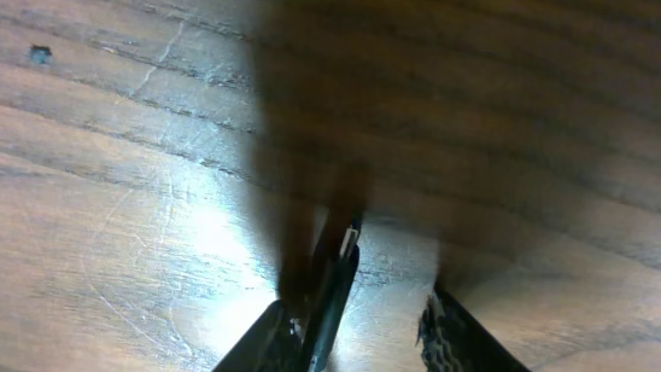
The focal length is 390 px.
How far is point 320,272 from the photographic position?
0.301ft

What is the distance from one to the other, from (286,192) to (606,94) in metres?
0.063

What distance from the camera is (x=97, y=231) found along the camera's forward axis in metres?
0.090

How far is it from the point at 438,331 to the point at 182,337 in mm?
67

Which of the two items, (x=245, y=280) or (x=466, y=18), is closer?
(x=466, y=18)

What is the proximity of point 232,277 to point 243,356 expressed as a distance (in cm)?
2.6

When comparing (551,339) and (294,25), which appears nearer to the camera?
(294,25)

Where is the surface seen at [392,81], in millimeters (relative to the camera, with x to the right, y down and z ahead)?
(11, -19, 70)

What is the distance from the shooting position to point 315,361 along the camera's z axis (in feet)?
0.329

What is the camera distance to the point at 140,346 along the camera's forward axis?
0.108m

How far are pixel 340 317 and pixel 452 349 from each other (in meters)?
0.033

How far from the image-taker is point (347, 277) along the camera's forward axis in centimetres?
9.0

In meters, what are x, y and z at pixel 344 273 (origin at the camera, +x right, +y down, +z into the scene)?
(0.003, 0.020, 0.090)

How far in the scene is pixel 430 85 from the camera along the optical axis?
70 millimetres

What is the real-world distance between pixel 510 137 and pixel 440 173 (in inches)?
0.58

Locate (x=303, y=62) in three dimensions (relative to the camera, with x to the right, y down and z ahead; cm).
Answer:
(-0.5, -2.2, 7.0)

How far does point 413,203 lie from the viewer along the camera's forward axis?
3.21 inches

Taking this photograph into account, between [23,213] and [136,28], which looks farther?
[23,213]

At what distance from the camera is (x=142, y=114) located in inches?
3.00

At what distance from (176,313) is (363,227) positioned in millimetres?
54

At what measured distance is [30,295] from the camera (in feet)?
0.332
